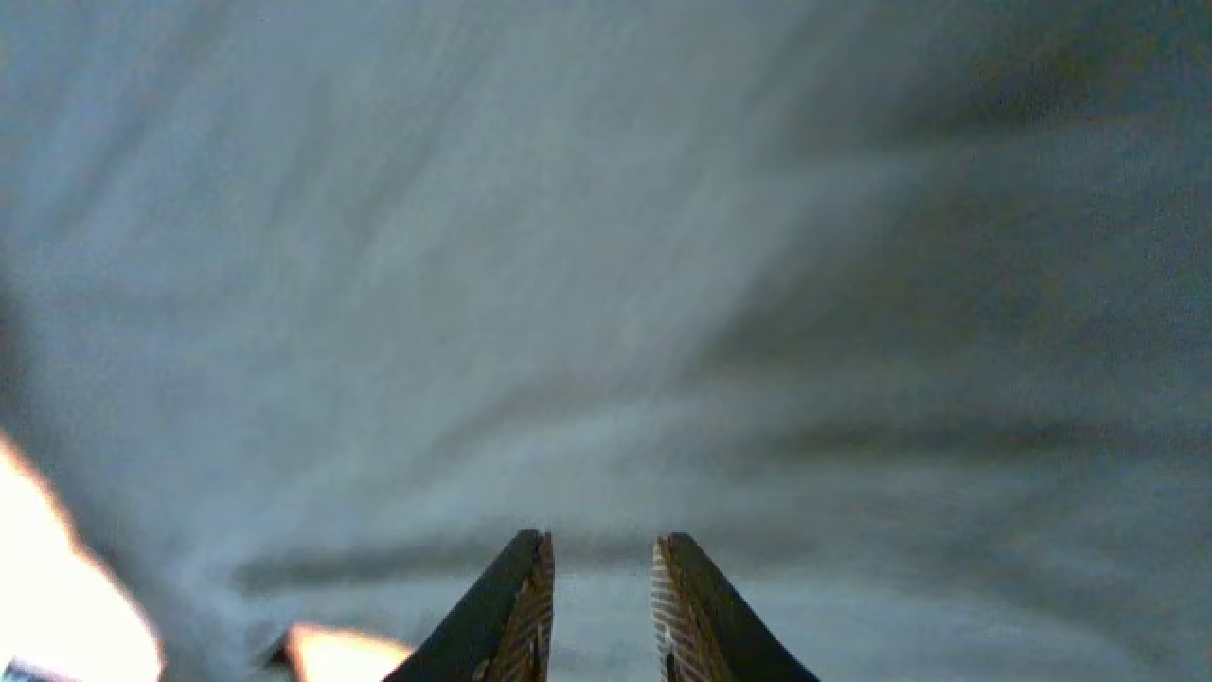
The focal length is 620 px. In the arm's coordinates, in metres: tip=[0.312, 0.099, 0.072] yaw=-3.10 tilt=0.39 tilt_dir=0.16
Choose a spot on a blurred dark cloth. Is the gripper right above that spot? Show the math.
Blurred dark cloth: at (625, 285)
Spot straight below the gripper: (721, 339)
Error right in the picture: about -0.028 m
Error up in the picture: about 0.011 m
Picture right, in the arm's axes = (cos(yaw), sin(yaw)) = (cos(-3.10), sin(-3.10)) = (-0.999, -0.042)
Picture up, in the arm's axes = (-sin(yaw), cos(yaw)) = (0.042, -0.999)
Move = error right * picture right + error up * picture up = -0.028 * (-0.999, -0.042) + 0.011 * (0.042, -0.999) = (0.028, -0.010) m
New position = tip + move = (0.312, 0.099) + (0.028, -0.010) = (0.340, 0.089) m
Length of the move = sqrt(0.028^2 + (-0.010)^2) = 0.030 m
Lined up (within 0.02 m)? 0.030 >= 0.02, so no
